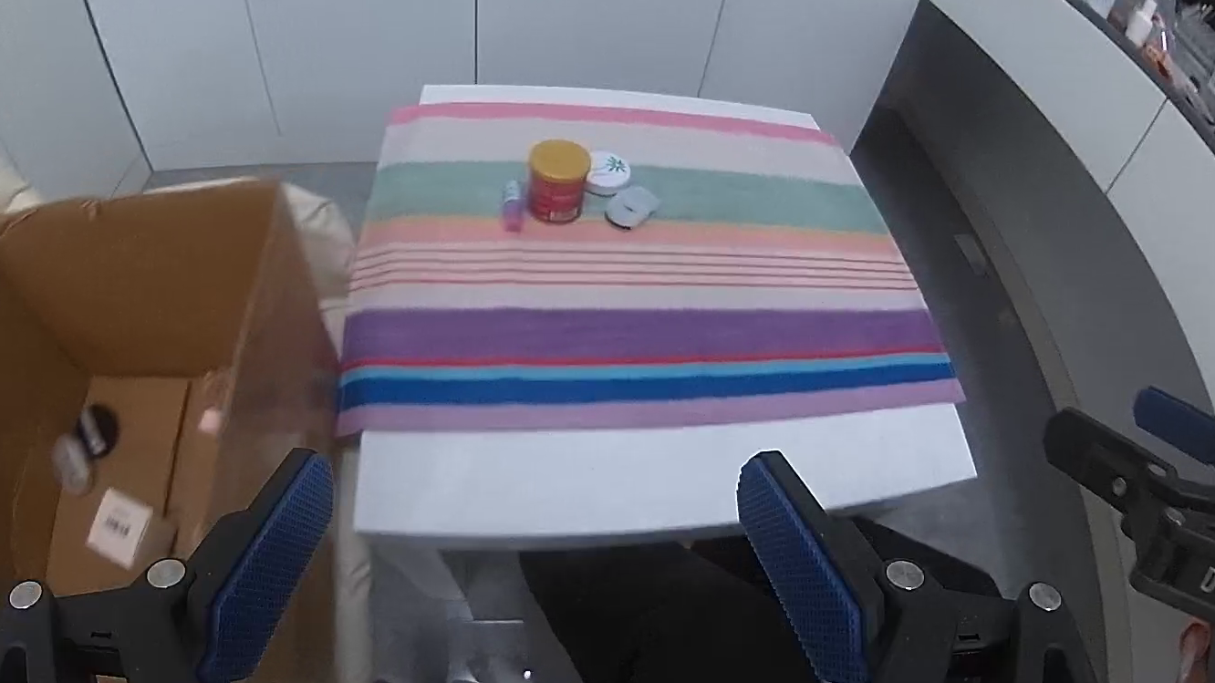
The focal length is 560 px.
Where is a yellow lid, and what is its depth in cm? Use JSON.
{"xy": [558, 170], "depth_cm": 48.0}
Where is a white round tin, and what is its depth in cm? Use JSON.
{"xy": [608, 171], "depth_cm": 55.1}
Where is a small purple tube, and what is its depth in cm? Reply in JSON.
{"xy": [513, 205], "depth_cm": 51.5}
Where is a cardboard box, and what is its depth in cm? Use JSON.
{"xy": [82, 310], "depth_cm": 35.2}
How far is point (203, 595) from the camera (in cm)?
6.3
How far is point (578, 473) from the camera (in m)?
0.383
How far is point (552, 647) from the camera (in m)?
0.678
